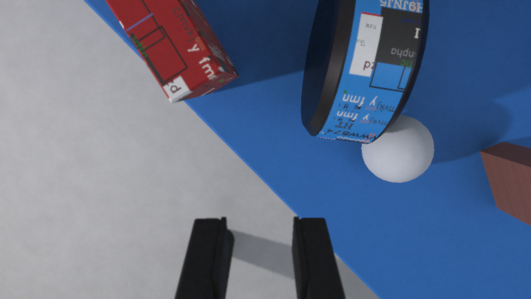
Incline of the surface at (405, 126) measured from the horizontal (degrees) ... 50
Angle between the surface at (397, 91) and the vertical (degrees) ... 68
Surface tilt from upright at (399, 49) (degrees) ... 88
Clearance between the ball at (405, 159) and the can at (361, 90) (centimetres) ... 0.8
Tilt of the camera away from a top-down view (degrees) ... 11
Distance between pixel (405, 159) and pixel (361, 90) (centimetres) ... 6.8
